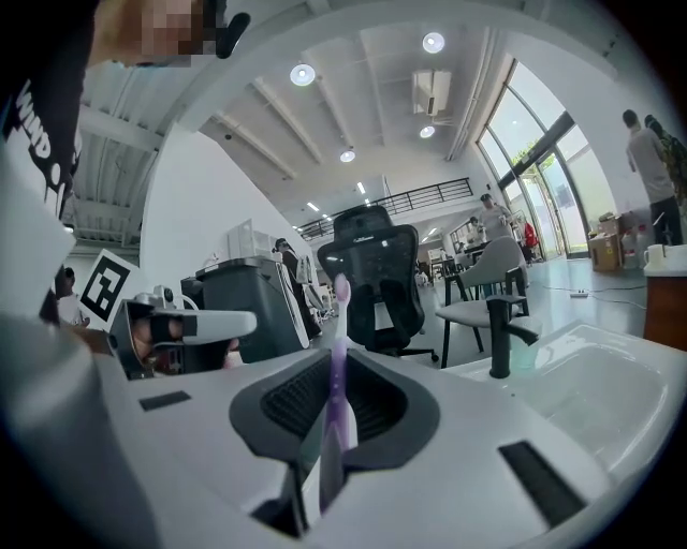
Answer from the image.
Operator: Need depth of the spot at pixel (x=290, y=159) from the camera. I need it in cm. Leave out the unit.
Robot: 503.9
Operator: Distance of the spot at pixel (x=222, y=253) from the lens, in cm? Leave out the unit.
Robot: 196.1
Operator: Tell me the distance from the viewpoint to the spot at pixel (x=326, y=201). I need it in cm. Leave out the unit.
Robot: 618.3
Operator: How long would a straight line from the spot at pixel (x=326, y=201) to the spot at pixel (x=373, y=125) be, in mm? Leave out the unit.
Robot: 3220
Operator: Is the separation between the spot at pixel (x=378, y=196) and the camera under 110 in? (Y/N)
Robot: N
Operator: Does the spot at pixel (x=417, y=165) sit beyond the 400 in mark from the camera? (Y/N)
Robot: N
